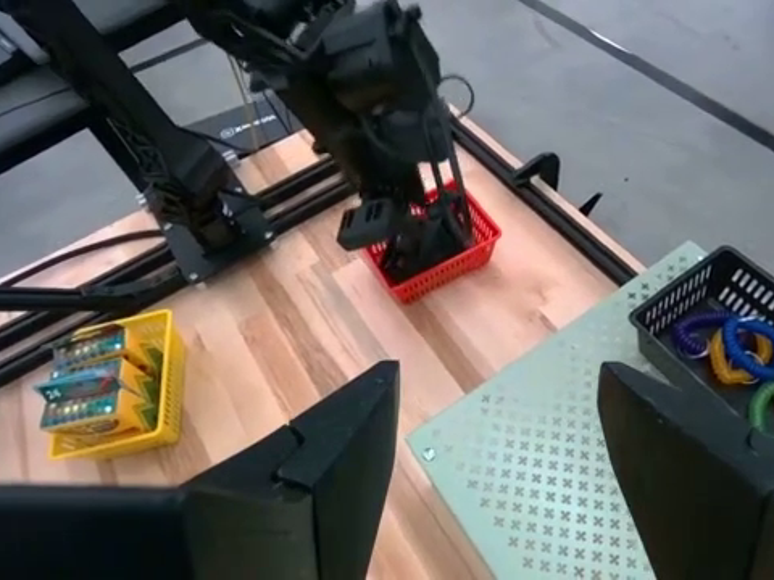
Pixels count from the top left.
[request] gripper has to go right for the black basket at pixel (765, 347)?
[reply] yes
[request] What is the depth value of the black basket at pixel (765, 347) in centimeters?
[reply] 40.7 cm
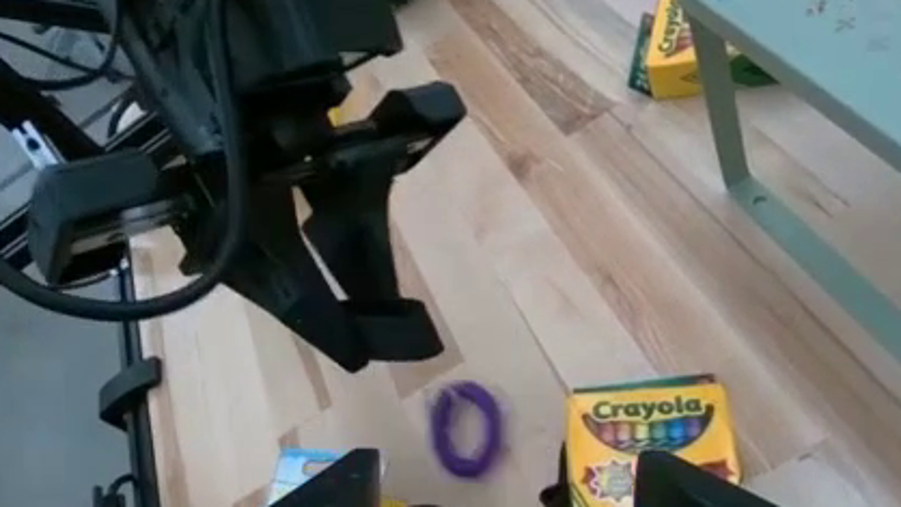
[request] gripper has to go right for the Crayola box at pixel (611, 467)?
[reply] yes
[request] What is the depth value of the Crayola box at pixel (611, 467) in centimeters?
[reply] 31.2 cm
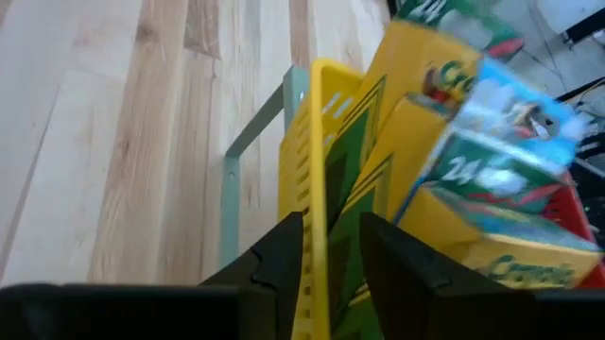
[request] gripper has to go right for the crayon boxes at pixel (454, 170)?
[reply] yes
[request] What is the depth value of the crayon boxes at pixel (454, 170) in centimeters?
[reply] 9.6 cm
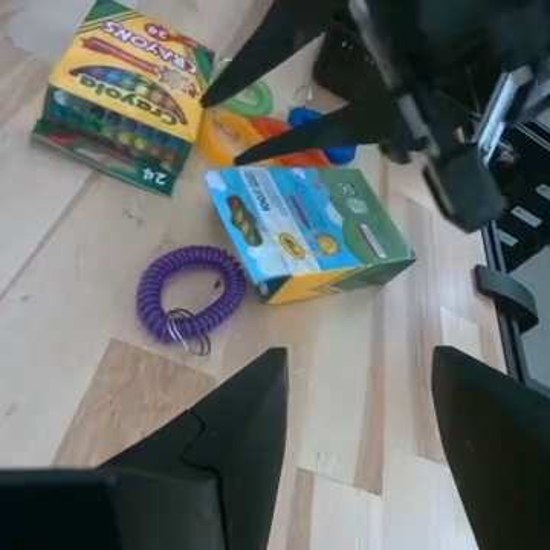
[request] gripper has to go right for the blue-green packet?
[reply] no
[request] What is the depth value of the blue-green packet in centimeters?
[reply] 26.1 cm
